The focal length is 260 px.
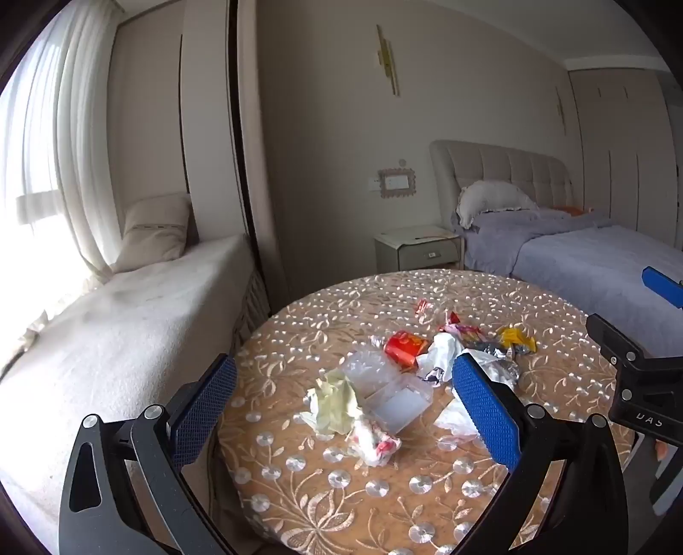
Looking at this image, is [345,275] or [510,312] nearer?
[510,312]

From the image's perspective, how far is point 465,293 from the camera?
597mm

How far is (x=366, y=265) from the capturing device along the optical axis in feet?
5.911

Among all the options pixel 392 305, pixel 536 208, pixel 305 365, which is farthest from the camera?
pixel 536 208

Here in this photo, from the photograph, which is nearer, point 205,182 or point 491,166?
point 205,182

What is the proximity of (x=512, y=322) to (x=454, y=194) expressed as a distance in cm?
137.8

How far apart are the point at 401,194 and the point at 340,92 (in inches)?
31.92

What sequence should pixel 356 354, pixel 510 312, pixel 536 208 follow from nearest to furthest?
1. pixel 356 354
2. pixel 510 312
3. pixel 536 208

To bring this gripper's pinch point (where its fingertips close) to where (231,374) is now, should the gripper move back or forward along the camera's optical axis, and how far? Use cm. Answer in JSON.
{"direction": "back", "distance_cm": 2.7}

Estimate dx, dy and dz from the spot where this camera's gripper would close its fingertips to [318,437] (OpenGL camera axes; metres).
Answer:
(-0.031, -0.156, -0.161)

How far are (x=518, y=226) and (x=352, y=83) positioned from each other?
1.358 metres

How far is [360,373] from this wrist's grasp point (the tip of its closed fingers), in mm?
223

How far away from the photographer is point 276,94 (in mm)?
1257

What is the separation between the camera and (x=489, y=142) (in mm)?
1665

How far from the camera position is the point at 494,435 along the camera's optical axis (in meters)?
0.066

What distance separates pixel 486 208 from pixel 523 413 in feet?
5.766

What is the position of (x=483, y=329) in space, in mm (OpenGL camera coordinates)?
(271, -84, -453)

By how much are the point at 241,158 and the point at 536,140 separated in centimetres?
259.1

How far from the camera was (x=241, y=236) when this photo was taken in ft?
3.588

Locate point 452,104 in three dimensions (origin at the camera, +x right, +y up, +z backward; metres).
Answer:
(0.824, 1.364, -1.502)

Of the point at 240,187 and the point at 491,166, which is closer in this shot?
the point at 240,187

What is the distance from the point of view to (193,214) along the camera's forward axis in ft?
3.546

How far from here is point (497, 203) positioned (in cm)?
150.0

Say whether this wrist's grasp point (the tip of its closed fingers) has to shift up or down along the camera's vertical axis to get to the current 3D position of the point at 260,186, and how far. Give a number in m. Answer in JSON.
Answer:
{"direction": "up", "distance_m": 0.454}

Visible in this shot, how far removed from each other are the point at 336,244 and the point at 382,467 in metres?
1.536

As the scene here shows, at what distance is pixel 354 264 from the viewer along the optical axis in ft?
5.830

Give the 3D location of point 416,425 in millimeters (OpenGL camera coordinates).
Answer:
(94, -177, -289)
